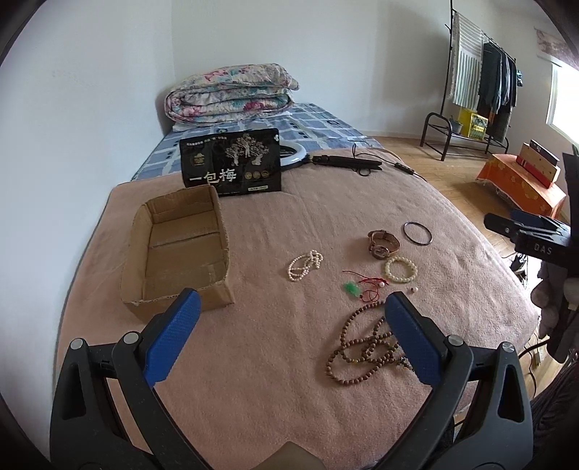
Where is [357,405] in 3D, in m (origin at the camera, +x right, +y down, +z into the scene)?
(0.080, 0.212, 0.195)

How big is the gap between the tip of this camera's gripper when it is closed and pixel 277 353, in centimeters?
17.6

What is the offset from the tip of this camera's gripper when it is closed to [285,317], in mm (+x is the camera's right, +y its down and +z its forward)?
(-7, 89, 160)

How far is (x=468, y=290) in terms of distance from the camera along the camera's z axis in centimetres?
30.2

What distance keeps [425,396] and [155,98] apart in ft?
4.681

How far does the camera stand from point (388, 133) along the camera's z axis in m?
1.896

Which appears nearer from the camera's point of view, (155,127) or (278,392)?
(278,392)

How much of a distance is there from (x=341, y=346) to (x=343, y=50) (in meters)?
1.914

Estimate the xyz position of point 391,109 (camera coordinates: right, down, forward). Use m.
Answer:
(0.945, -1.110, 1.724)

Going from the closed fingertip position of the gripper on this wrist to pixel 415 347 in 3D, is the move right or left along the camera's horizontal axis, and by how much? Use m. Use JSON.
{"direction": "right", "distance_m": 0.053}

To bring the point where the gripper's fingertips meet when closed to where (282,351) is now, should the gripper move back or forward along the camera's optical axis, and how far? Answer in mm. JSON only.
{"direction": "forward", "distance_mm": 124}

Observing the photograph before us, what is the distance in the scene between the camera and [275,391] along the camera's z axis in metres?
0.214

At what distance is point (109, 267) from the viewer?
13.23 inches

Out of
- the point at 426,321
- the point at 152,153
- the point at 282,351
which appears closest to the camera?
the point at 426,321

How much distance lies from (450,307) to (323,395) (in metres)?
0.249

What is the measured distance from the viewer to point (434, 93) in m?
1.632

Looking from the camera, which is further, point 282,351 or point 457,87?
point 457,87

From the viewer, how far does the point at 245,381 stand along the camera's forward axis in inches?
8.74

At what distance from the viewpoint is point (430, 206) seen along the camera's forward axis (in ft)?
1.605

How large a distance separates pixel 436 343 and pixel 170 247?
42.8cm

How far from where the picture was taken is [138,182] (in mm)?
571

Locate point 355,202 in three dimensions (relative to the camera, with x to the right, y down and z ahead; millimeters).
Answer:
(151, -60, 499)

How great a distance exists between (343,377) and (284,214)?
0.325 metres

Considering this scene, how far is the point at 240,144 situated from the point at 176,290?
0.332 metres

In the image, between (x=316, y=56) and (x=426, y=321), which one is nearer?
(x=426, y=321)

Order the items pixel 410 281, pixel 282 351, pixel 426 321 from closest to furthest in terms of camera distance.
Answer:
pixel 426 321 < pixel 282 351 < pixel 410 281

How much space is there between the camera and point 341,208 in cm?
47.9
